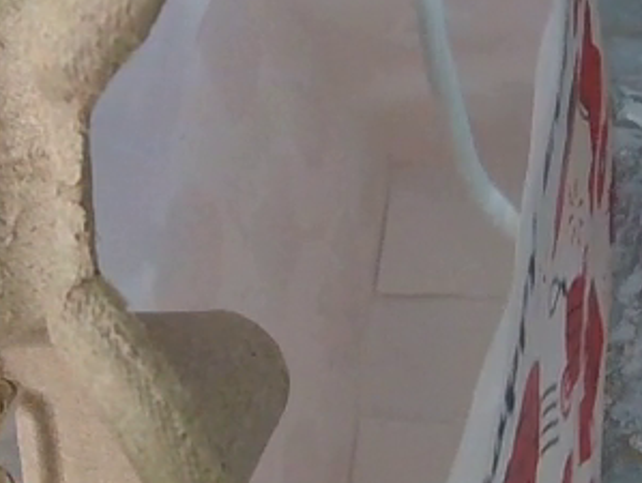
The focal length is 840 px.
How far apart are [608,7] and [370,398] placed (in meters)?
0.24

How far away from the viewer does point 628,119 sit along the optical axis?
0.44 metres

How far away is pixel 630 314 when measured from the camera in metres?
0.41

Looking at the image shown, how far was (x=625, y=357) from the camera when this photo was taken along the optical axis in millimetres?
404

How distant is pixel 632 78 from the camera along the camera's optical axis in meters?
0.45

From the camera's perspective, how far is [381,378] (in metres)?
0.40

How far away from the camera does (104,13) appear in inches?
2.38

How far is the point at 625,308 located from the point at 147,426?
1.248ft

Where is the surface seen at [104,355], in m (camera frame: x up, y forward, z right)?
(-0.009, 0.063, -0.017)

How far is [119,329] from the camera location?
6.5 cm

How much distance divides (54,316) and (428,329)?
0.34 m

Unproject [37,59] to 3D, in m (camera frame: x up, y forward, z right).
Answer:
(0.014, 0.063, -0.022)

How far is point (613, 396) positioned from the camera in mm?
401

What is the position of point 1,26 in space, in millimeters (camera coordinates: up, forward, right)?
(17, 65, -26)

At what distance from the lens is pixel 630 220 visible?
1.390 feet
